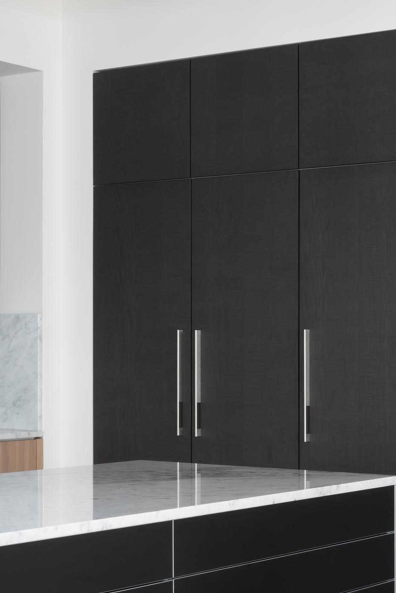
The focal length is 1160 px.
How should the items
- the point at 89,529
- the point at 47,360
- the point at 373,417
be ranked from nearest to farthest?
the point at 89,529, the point at 373,417, the point at 47,360

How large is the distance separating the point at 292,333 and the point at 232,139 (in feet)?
3.08

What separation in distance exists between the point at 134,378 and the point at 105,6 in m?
1.85

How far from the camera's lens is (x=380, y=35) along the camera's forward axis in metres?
4.96

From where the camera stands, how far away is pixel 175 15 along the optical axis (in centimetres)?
562

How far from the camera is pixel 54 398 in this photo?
5.93 m

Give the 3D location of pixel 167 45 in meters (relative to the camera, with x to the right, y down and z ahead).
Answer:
(-0.14, -1.19, 5.64)

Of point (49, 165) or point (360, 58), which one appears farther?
point (49, 165)

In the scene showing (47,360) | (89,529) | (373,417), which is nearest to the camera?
(89,529)

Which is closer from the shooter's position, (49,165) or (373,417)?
(373,417)

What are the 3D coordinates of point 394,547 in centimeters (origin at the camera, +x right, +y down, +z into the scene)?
(61, 78, 356)

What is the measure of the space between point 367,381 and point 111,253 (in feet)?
4.99

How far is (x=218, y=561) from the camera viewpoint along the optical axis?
9.77 ft

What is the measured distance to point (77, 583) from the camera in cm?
262

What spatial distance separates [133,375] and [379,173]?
1574 millimetres

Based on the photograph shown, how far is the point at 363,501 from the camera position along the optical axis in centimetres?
348

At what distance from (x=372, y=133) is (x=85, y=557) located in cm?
283

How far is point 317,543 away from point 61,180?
317 cm

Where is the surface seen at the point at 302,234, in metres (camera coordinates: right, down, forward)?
(0.46, -0.27, 5.13)

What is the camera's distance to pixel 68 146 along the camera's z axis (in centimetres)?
598

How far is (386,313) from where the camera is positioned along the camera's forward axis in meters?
4.89

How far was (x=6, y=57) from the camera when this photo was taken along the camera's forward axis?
5720 mm

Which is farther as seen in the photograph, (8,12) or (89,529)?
(8,12)
